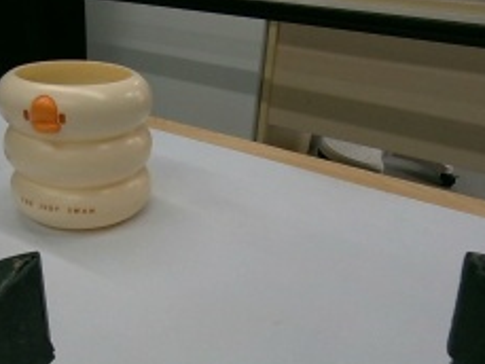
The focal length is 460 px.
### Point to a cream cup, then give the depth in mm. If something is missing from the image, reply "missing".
(x=75, y=149), 290mm

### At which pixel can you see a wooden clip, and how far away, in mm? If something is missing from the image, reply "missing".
missing

